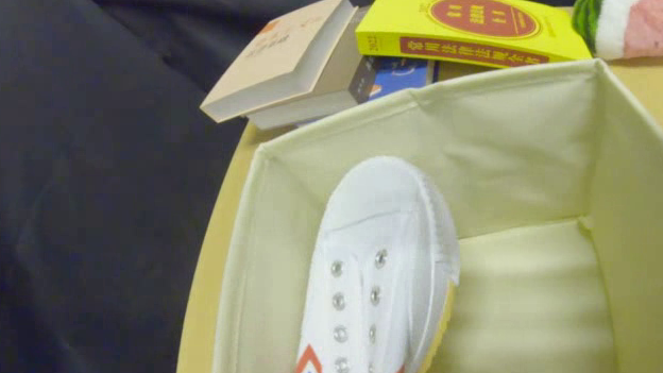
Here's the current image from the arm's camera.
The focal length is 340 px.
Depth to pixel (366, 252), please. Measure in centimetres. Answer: 15.4 centimetres
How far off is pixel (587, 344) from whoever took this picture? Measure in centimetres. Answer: 16.5 centimetres
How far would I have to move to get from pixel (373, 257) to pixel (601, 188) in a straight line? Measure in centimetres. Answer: 15.4 centimetres
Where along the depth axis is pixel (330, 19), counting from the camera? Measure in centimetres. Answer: 41.0 centimetres
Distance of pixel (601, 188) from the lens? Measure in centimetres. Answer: 16.4 centimetres
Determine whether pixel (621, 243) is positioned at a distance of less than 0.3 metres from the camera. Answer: yes
